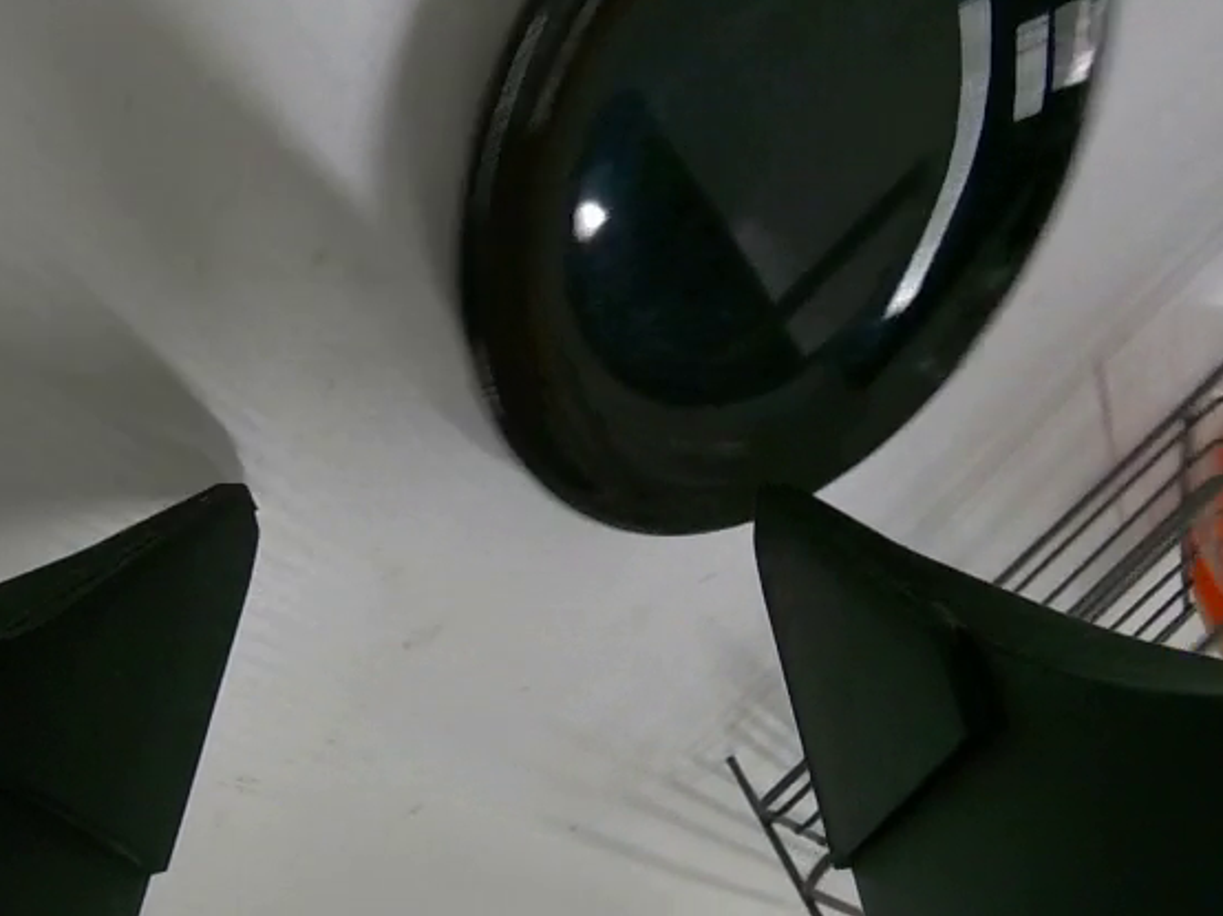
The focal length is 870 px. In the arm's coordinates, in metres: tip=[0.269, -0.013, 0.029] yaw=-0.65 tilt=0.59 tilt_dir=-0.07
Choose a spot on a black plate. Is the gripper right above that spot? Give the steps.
Black plate: pixel (782, 120)
Spot straight below the gripper: (443, 436)
Error right in the picture: about 0.068 m
Error up in the picture: about 0.052 m
Picture right, in the arm's axes = (cos(yaw), sin(yaw)) = (cos(-0.65), sin(-0.65)) = (0.796, -0.605)
Picture up, in the arm's axes = (-sin(yaw), cos(yaw)) = (0.605, 0.796)
Move = error right * picture right + error up * picture up = 0.068 * (0.796, -0.605) + 0.052 * (0.605, 0.796) = (0.086, 0.000) m
Target = tip + move = (0.269, -0.013) + (0.086, 0.000) = (0.355, -0.013) m
Length of the move = sqrt(0.086^2 + 0.000^2) = 0.086 m
Lined up (within 0.02 m)? 0.086 >= 0.02, so no
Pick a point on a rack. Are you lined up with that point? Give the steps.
Rack: pixel (1111, 566)
Spot straight below the gripper: (443, 436)
Error right in the picture: about 0.329 m
Error up in the picture: about -0.190 m
Picture right, in the arm's axes = (cos(yaw), sin(yaw)) = (cos(-0.65), sin(-0.65)) = (0.796, -0.605)
Picture up, in the arm's axes = (-sin(yaw), cos(yaw)) = (0.605, 0.796)
Move = error right * picture right + error up * picture up = 0.329 * (0.796, -0.605) + (-0.190) * (0.605, 0.796) = (0.147, -0.350) m
Target = tip + move = (0.269, -0.013) + (0.147, -0.350) = (0.416, -0.363) m
Length of the move = sqrt(0.147^2 + (-0.350)^2) = 0.380 m
Lined up (within 0.02 m)? 0.380 >= 0.02, so no
